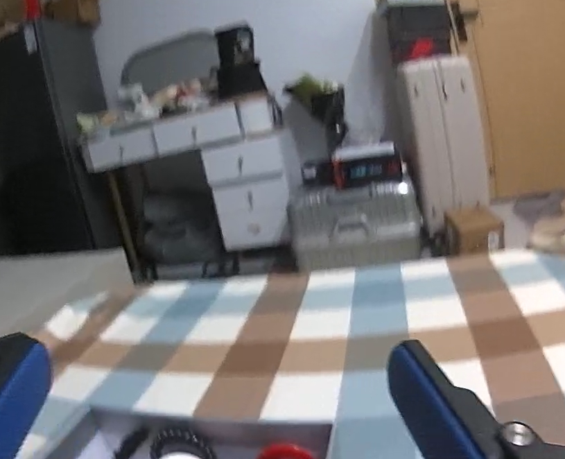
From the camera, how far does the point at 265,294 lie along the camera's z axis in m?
0.579

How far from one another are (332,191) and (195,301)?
1.004m

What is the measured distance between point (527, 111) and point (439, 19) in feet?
2.531

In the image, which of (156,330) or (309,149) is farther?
(309,149)

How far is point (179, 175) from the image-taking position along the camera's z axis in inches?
88.67

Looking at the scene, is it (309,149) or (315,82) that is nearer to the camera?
(315,82)

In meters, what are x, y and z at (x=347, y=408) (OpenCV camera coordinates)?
(0.057, 0.147, 0.330)

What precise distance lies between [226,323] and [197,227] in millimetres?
1579

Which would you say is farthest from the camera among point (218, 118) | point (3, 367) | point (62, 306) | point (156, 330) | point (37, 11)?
point (37, 11)

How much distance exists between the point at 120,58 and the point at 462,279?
2265 mm

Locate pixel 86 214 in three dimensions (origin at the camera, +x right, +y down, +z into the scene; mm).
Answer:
(-972, -72, 1971)

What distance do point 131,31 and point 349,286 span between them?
2163mm

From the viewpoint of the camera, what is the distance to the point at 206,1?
6.540 feet

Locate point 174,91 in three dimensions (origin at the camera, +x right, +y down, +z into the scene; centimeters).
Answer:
(-49.3, -64.7, 187.6)

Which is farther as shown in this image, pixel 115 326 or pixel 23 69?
pixel 23 69

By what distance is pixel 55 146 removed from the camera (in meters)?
1.869

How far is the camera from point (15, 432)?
7.6 centimetres

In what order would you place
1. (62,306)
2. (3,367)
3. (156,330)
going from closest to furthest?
(3,367)
(156,330)
(62,306)

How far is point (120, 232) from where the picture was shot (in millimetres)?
2179

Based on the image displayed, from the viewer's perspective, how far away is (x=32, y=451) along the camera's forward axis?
304 millimetres

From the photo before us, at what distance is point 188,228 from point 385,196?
1.013 meters

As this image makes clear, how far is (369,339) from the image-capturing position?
42.5cm

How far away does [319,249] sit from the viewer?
5.047 feet
